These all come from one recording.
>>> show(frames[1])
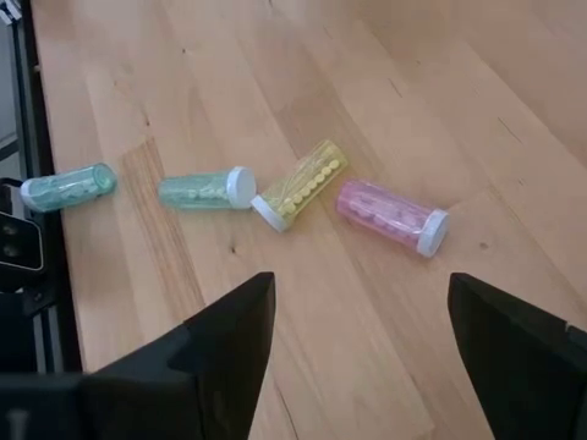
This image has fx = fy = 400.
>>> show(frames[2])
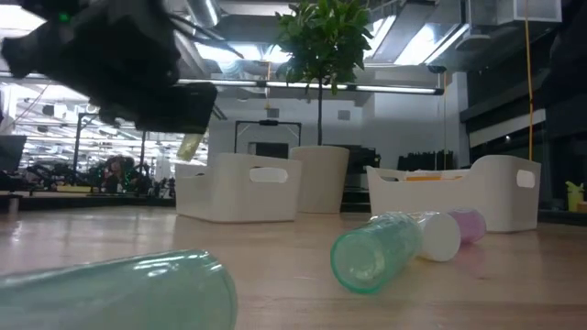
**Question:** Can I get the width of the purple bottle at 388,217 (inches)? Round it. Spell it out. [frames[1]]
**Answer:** one inch

